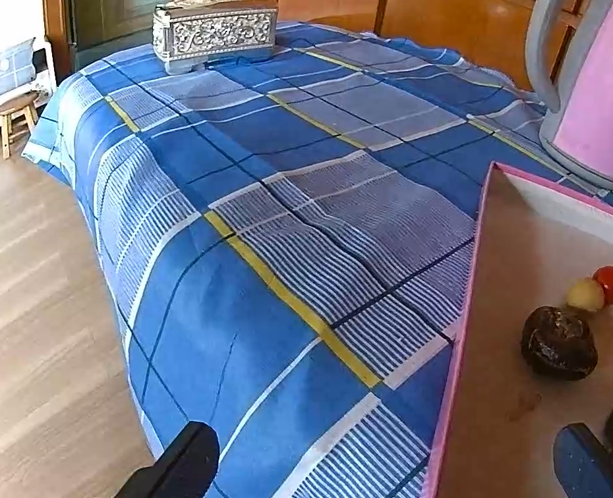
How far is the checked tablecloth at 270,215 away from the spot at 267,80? 30.8 centimetres
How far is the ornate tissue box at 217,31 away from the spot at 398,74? 26.9 centimetres
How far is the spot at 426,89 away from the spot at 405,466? 48.3 centimetres
